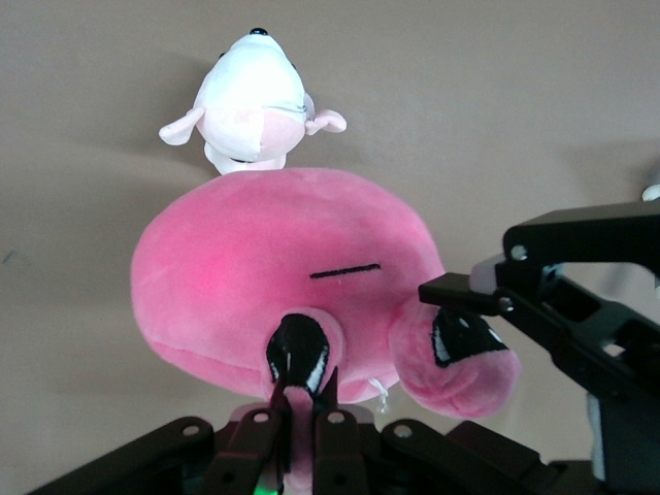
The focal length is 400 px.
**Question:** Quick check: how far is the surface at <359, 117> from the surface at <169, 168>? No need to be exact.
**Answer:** 25 centimeters

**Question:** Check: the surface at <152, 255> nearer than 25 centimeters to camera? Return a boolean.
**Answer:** true

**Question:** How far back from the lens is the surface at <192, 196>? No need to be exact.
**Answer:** 20 centimeters

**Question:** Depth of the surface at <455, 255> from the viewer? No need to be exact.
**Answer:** 63 centimeters

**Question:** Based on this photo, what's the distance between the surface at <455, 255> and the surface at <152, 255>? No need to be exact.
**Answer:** 52 centimeters

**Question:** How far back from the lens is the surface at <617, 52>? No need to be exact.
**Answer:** 63 centimeters

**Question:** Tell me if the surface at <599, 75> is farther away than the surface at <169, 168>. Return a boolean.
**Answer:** true

